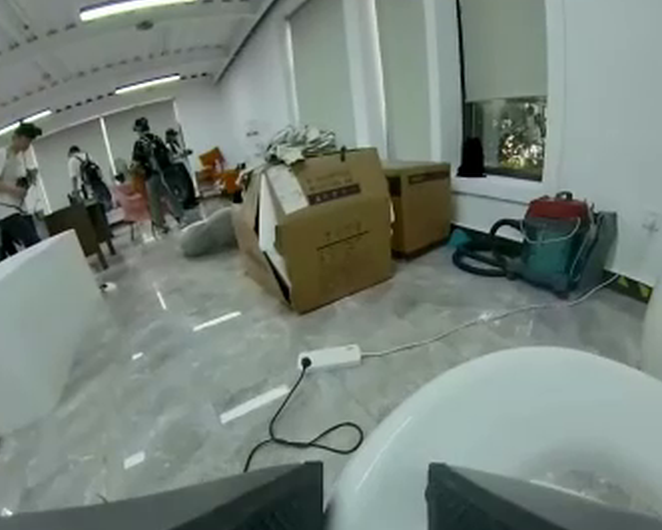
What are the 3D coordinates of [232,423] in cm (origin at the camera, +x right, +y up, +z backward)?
(-32.1, -48.2, -84.5)

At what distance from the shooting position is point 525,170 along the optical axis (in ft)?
5.778

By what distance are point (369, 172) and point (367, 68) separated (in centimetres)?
183.8

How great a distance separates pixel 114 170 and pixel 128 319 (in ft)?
20.299

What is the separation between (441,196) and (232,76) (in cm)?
619.4

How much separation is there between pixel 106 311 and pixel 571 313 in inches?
107.43

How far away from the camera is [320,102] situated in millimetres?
3466

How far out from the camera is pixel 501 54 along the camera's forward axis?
1600 millimetres

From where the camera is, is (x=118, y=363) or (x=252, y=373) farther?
(x=118, y=363)

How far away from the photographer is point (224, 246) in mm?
2638

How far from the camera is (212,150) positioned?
7078 mm

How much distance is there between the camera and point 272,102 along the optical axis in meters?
4.472

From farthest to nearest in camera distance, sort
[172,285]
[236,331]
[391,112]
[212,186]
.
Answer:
[212,186], [391,112], [172,285], [236,331]

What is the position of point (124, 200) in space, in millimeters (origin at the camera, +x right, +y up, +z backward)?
(-3063, 1027, -4133)

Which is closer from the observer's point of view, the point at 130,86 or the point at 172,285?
the point at 172,285

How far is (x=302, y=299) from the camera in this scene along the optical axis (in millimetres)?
1359

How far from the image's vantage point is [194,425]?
85.5 cm

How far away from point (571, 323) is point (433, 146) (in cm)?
159.3

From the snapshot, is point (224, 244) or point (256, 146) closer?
point (224, 244)

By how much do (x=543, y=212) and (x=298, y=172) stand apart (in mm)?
1120

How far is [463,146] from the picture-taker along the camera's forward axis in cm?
205.0

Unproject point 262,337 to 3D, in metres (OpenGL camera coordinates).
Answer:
(-0.304, -0.310, -1.276)

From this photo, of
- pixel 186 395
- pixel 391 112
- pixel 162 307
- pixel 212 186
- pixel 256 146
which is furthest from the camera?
pixel 212 186
